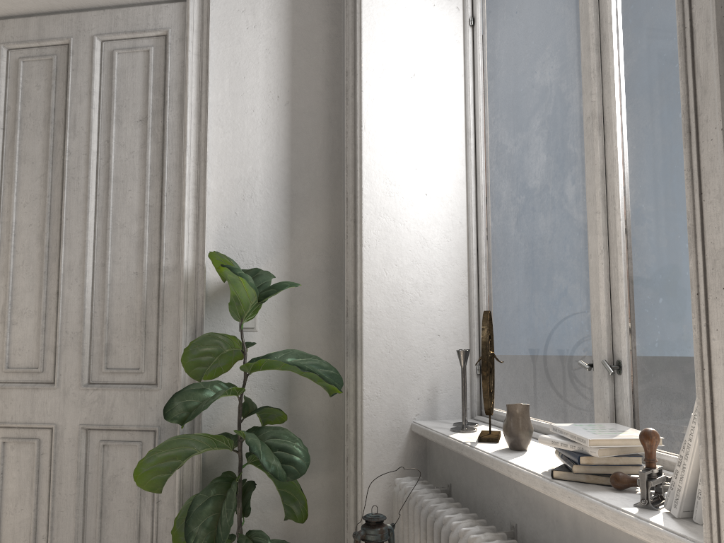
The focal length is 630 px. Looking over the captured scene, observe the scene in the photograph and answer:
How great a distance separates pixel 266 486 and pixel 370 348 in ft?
2.61

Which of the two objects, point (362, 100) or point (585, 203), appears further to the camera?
point (362, 100)

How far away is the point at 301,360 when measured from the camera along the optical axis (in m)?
2.40

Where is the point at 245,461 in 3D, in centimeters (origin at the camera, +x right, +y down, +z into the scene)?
(-50, 80, 271)

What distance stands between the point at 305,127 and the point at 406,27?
63 centimetres

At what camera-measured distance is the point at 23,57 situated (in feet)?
9.77

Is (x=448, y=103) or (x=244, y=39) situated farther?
(x=244, y=39)

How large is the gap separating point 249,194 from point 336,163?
43 centimetres

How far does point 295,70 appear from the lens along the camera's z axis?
2.92 meters

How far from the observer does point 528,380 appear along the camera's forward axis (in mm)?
2216

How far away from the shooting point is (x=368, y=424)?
2.48m

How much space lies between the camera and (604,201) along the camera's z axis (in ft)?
5.77

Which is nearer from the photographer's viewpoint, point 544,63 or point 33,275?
point 544,63

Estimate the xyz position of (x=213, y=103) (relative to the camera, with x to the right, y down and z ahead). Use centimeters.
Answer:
(-67, -78, 282)

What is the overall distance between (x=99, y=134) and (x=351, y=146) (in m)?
1.18

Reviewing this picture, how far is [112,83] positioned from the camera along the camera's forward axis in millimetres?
2884

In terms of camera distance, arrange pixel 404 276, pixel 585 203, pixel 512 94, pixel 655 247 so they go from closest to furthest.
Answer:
pixel 655 247
pixel 585 203
pixel 512 94
pixel 404 276

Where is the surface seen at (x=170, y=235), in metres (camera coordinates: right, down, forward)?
(-0.84, -0.18, 2.75)

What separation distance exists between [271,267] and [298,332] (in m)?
0.32

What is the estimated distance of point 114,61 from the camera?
289cm

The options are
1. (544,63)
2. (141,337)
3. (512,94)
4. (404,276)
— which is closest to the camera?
(544,63)

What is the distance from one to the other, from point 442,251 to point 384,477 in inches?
37.1

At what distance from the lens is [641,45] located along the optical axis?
1659 millimetres
